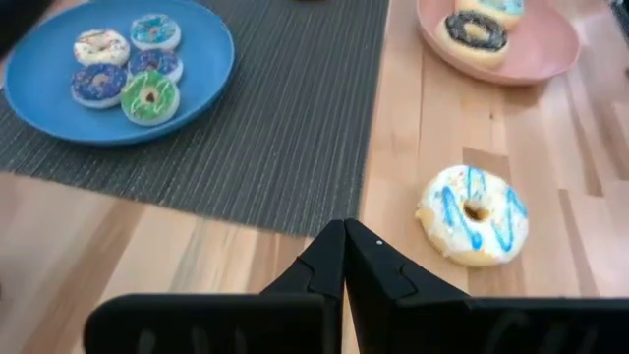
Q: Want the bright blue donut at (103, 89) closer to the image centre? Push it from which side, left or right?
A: left
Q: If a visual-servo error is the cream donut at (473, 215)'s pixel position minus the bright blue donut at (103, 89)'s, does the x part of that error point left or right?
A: right
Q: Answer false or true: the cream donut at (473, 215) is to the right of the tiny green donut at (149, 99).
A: true
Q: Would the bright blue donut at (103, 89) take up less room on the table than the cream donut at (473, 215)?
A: yes
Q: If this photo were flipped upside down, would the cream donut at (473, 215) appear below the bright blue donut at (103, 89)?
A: no
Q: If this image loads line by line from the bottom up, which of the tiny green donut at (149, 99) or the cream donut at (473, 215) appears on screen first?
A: the cream donut
